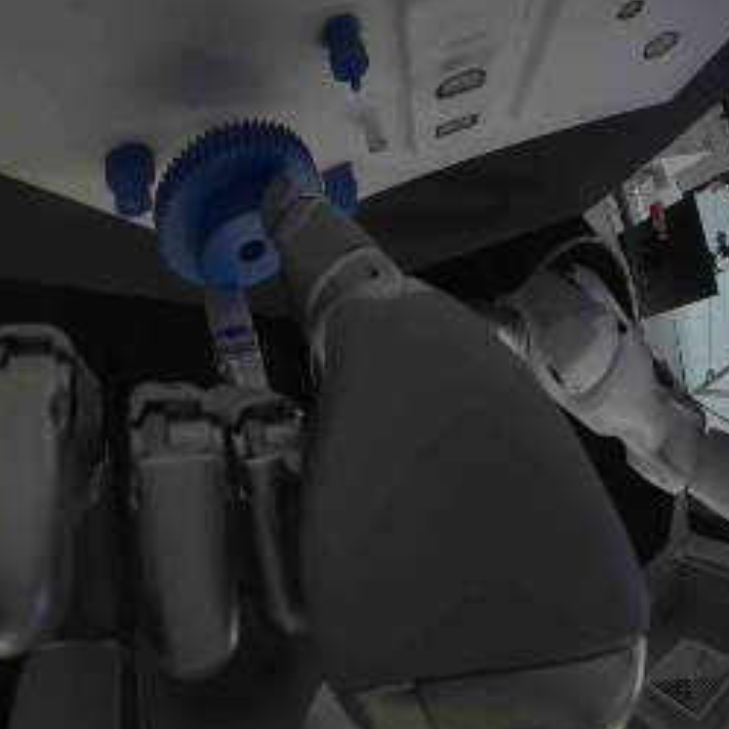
**Question:** Are the camera and the spot at pixel (247,42) separated by more than 200 millimetres? Answer yes or no.
**Answer:** no

**Question:** Straight-line distance, the spot at pixel (469,48) to the spot at pixel (188,109)?
**Answer:** roughly 117 millimetres

**Question:** farther from camera: the spot at pixel (188,109) or the spot at pixel (440,194)?
**Answer:** the spot at pixel (440,194)

**Question:** The spot at pixel (431,235) is how far from the spot at pixel (247,42)?
**Answer:** roughly 373 millimetres

**Question:** How much more distant from the viewpoint is the spot at pixel (431,235) than the spot at pixel (159,159)?
**Answer:** roughly 312 millimetres

**Question:** Depth reading at the spot at pixel (469,48)?
**Answer:** roughly 140 millimetres

